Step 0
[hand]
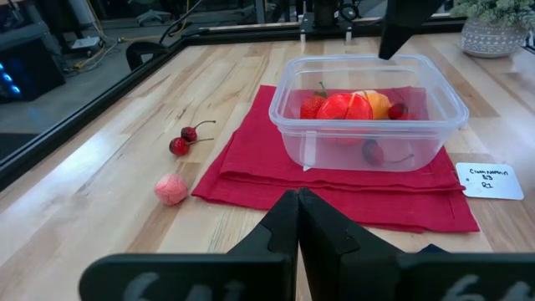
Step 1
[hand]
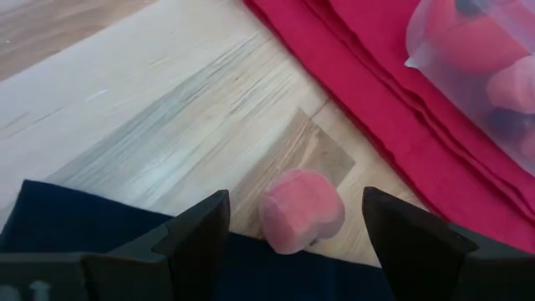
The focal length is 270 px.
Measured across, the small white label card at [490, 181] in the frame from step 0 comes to 6 cm.
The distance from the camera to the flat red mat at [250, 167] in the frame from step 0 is 30 cm.
